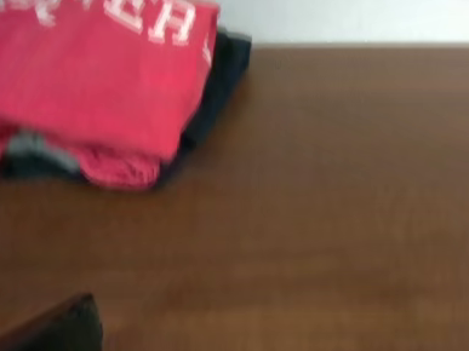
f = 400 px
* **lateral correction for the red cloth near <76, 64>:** left
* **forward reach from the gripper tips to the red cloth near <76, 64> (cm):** 24
